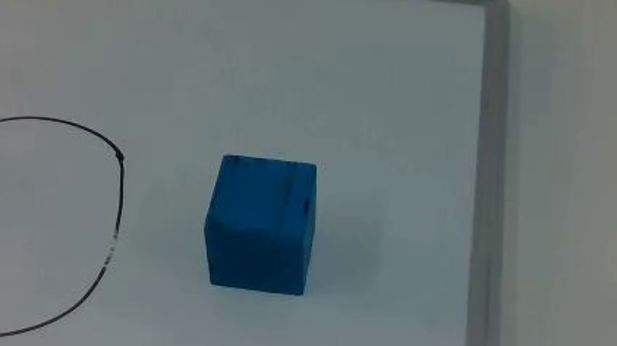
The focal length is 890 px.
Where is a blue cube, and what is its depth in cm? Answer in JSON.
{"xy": [261, 214], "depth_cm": 43.8}
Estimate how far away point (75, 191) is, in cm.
51.7
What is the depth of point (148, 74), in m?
0.583
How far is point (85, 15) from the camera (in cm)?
62.3
